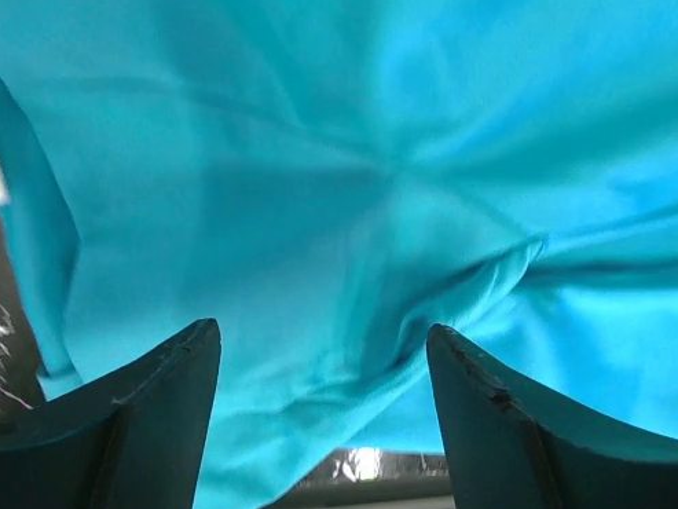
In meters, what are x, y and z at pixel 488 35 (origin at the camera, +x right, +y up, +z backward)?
(0.046, 0.068, -0.167)

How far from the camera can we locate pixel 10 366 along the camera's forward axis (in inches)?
8.14

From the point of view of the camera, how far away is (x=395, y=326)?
0.210 m

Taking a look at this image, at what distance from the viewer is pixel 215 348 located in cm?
14.2

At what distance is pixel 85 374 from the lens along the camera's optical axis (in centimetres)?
18.9

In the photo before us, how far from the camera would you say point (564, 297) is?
212 millimetres

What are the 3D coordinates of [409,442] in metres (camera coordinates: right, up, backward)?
(0.031, -0.083, -0.236)

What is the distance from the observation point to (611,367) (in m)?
0.232

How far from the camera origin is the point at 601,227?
20.3cm

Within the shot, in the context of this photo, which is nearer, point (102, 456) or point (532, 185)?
point (102, 456)

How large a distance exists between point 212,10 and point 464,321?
136 millimetres

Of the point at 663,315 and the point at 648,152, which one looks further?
the point at 663,315

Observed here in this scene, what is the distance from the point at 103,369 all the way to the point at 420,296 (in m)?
0.120

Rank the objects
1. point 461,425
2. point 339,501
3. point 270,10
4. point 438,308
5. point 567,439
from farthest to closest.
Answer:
point 339,501 → point 438,308 → point 270,10 → point 461,425 → point 567,439

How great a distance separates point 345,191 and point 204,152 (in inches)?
1.96

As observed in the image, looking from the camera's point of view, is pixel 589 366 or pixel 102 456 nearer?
pixel 102 456

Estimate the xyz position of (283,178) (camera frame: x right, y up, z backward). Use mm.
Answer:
(-19, 26, -186)

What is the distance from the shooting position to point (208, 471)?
0.219 m

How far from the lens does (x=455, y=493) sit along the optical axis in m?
0.120

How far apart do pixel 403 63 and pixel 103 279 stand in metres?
0.125

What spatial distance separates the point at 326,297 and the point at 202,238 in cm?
5.0

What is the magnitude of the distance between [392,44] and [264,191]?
6.4 centimetres

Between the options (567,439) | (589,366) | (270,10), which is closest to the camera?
(567,439)
